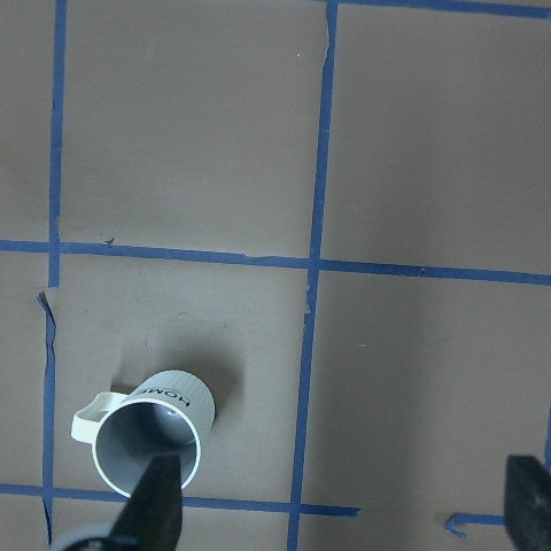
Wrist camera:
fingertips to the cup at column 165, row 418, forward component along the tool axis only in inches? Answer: 13.2 inches.
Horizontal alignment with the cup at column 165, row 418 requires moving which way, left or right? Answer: Left.
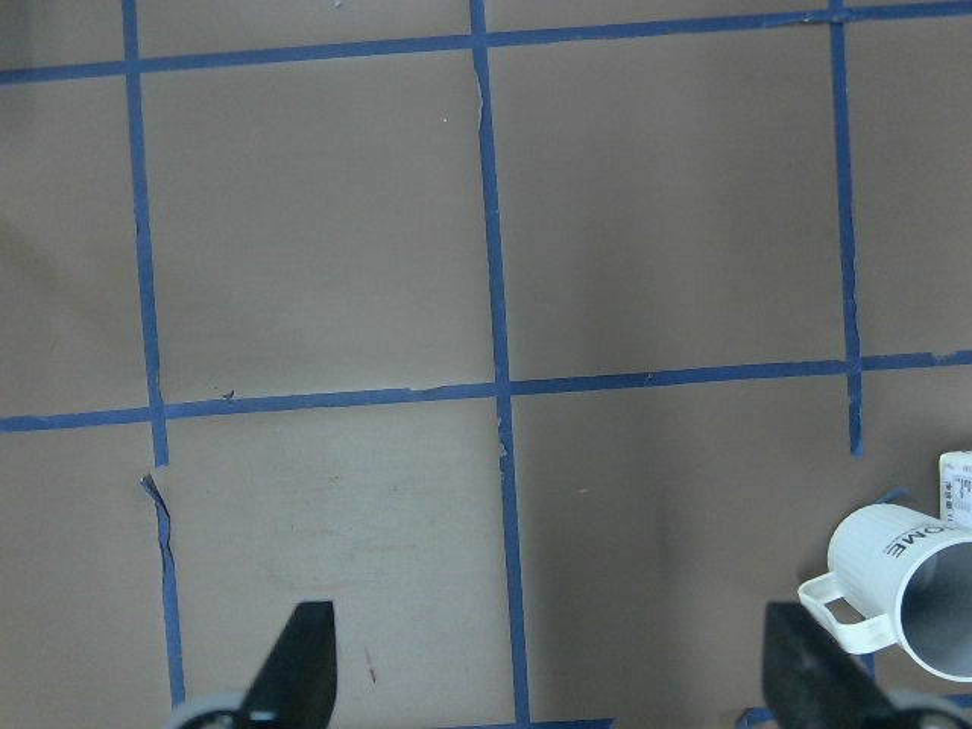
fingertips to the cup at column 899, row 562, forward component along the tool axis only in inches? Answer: 9.4 inches.
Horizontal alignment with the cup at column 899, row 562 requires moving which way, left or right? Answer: Right.
